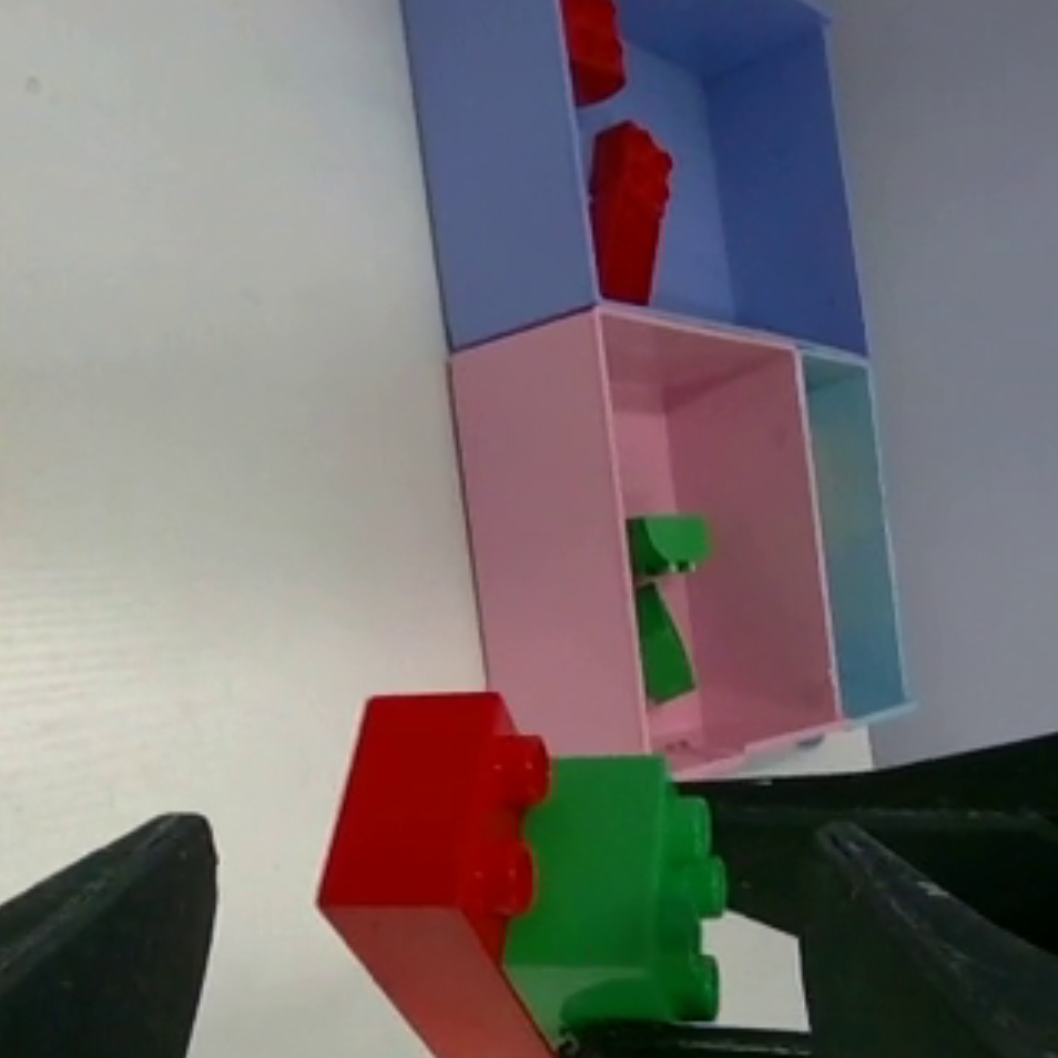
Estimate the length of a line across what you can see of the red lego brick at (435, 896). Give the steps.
True span ≈ 2.5 cm
Edges: (320, 901), (530, 892)
Span in pixels = sqrt((530 - 320)^2 + (901 - 892)^2) = 210 px
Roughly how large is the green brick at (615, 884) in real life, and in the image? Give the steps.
True span ≈ 3.4 cm
Edges: (615, 760), (615, 1019)
Span in pixels = 1019 - 760 = 259 px
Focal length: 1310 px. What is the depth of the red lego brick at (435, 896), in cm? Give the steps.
Depth = focal length * true span / span in pixels = 1310 * 2.5 / 210 = 15.6 cm
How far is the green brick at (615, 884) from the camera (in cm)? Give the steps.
Depth = focal length * true span / span in pixels = 1310 * 3.4 / 259 = 17.2 cm
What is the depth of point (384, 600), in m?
0.45
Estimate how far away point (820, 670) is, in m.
0.56
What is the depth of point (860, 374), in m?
0.61
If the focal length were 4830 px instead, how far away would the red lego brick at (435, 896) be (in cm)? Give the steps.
Depth = focal length * true span / span in pixels = 4830 * 2.5 / 210 = 57.5 cm
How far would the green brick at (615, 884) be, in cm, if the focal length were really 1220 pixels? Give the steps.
Depth = focal length * true span / span in pixels = 1220 * 3.4 / 259 = 16.0 cm
